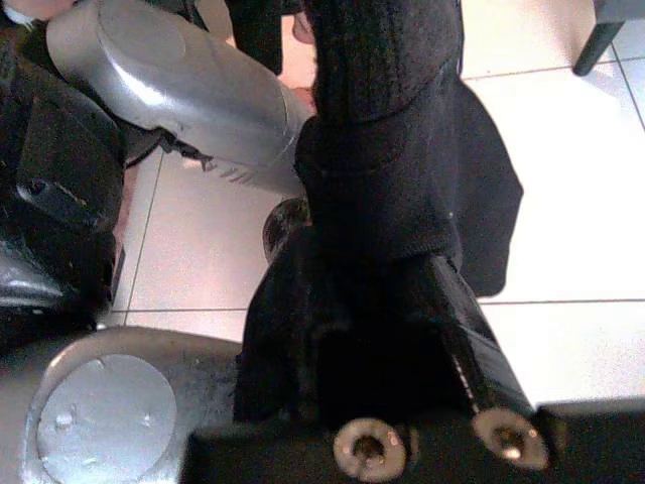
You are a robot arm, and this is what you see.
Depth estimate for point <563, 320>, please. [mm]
704
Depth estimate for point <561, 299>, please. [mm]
717
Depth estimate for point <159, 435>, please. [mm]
153
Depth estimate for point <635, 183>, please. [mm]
766
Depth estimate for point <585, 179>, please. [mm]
794
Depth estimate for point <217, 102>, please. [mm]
261
